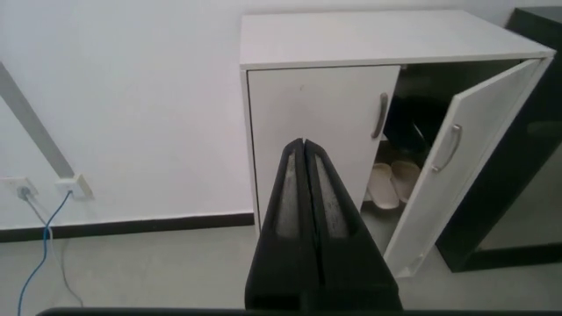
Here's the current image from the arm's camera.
ok so the open door at (464, 167) and pixel (281, 111), which one is further away from the camera in this shot
I think the open door at (464, 167).

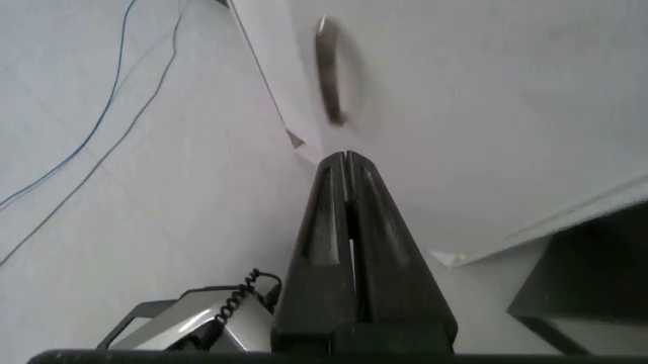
ok so the open door at (486, 111) and pixel (625, 131), which one is further away from the camera in this shot
I think the open door at (486, 111).

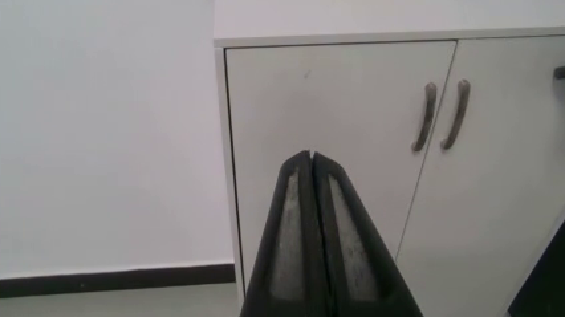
ok so the cabinet at (332, 114) and pixel (131, 242), which one is further away from the camera in this shot
I think pixel (131, 242).

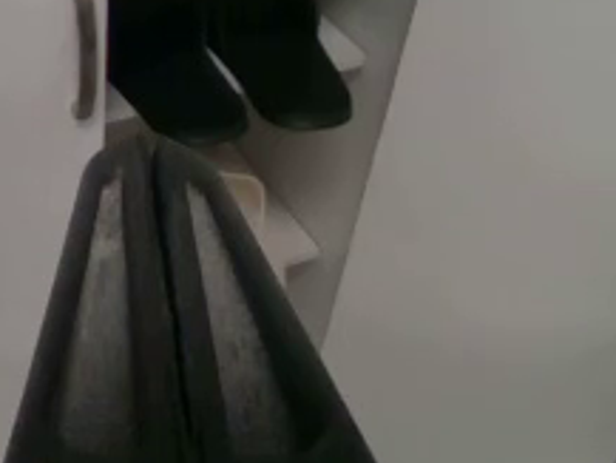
ok so pixel (61, 24) and pixel (194, 9), which one is further away from the camera in this shot
I think pixel (194, 9).

